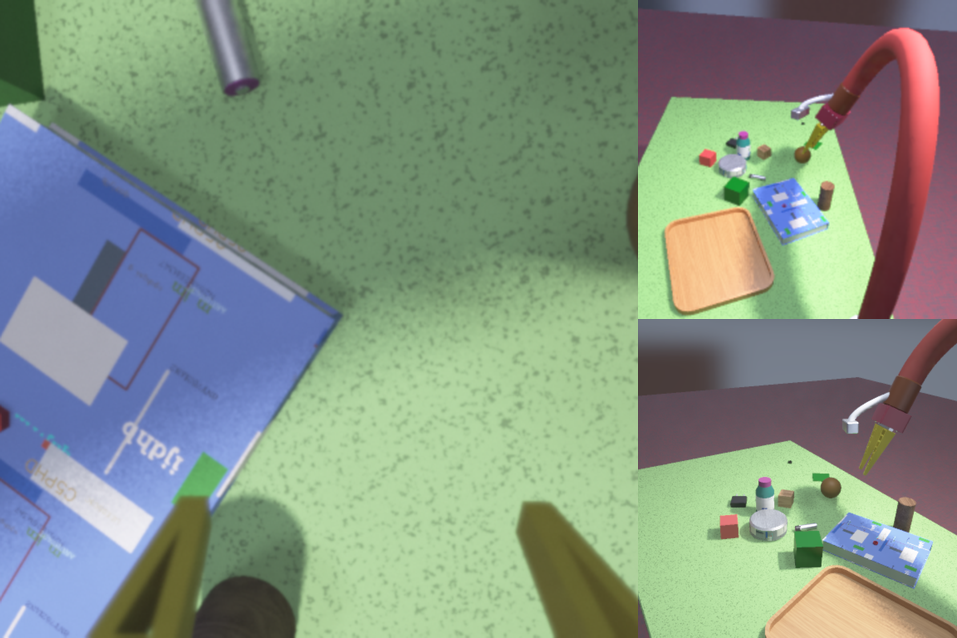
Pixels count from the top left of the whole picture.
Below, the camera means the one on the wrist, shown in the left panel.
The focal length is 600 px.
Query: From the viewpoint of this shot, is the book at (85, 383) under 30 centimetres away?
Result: Yes.
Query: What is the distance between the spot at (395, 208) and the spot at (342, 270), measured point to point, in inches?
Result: 1.1 inches.
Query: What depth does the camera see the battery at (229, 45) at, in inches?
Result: 8.0 inches.
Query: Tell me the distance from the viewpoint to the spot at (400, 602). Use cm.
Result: 22.1 centimetres.
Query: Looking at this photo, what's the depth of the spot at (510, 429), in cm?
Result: 21.0 centimetres.
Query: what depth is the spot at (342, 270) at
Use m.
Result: 0.216 metres.
